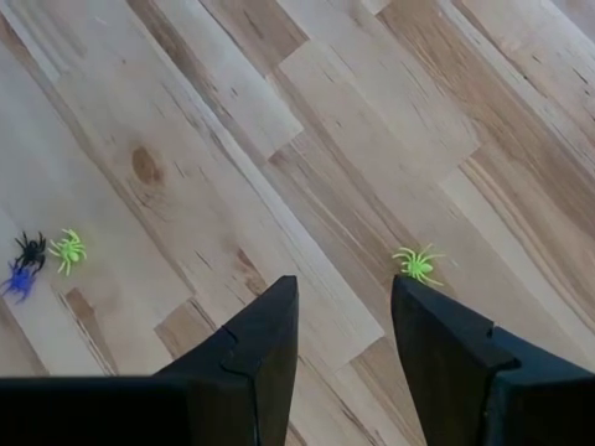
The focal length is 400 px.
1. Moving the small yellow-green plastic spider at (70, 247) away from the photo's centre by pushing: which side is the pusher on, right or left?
Right.
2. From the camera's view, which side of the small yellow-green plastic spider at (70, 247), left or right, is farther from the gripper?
Left.
